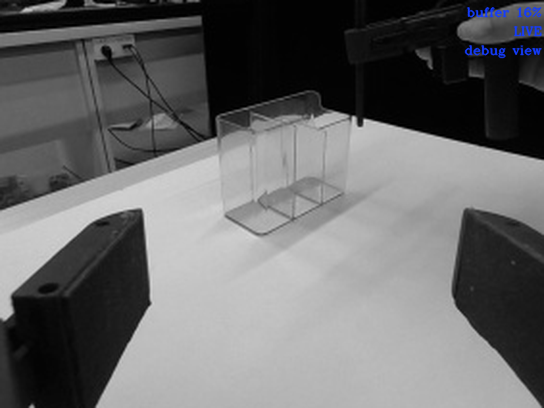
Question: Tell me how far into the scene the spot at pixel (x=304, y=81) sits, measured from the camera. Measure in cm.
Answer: 127.5

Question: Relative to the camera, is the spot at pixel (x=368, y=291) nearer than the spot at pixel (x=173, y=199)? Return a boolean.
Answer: True

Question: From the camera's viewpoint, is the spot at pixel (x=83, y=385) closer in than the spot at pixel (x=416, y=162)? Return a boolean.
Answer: True

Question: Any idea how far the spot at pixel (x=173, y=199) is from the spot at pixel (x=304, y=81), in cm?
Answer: 92.8

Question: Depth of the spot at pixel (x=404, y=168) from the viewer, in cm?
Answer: 51.5

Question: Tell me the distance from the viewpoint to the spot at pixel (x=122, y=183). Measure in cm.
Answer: 52.1

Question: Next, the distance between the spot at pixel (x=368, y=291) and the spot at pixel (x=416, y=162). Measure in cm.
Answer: 26.8

